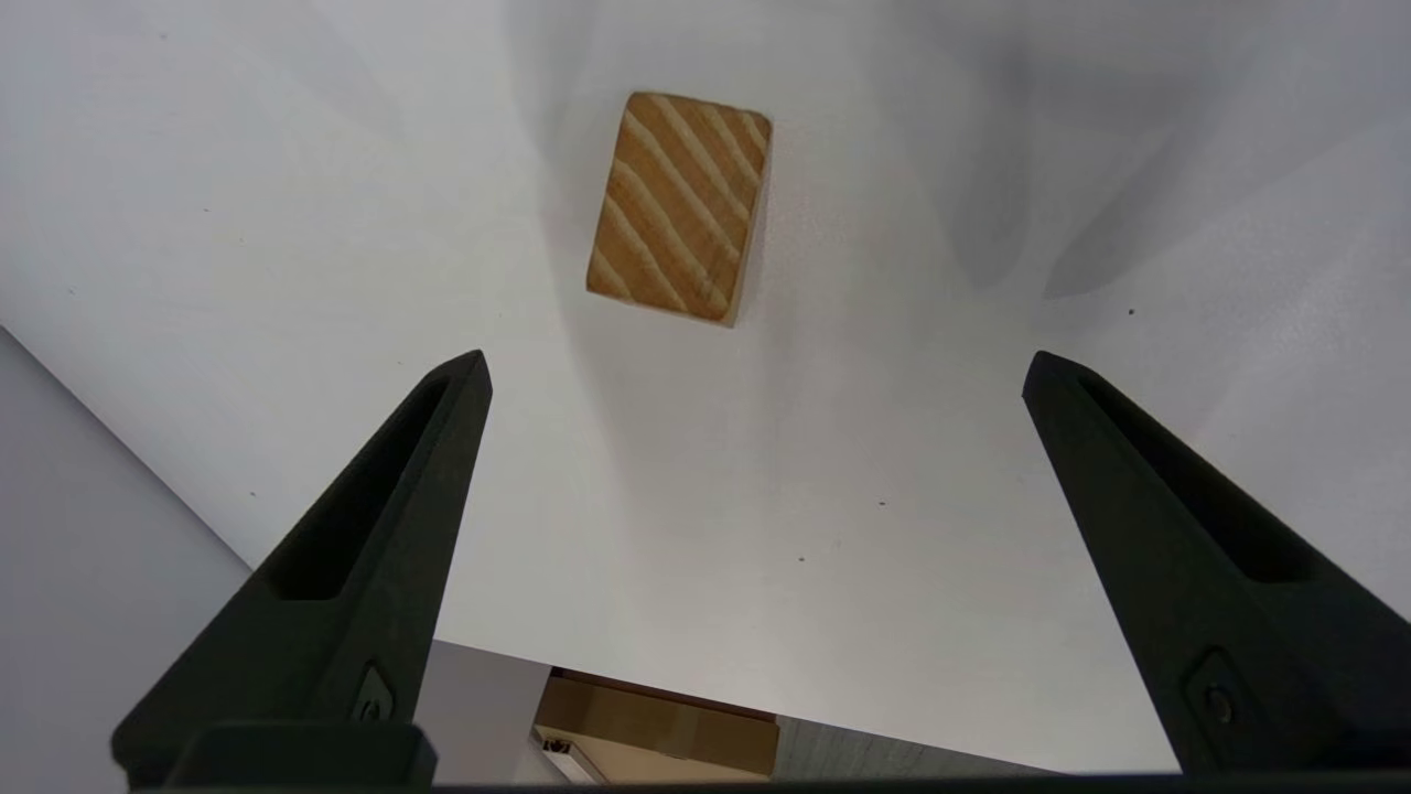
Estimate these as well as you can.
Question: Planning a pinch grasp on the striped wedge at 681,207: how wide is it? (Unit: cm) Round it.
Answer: 3 centimetres

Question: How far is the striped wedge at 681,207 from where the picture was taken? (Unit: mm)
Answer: 120 millimetres

